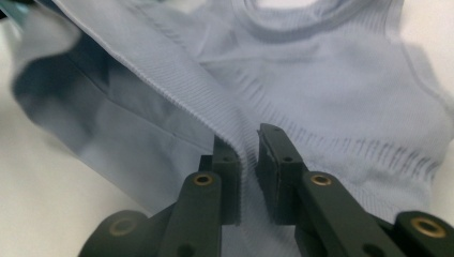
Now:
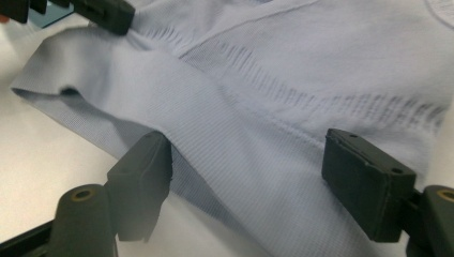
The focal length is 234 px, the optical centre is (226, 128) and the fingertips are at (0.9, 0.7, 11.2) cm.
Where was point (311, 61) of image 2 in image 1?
[316, 107]
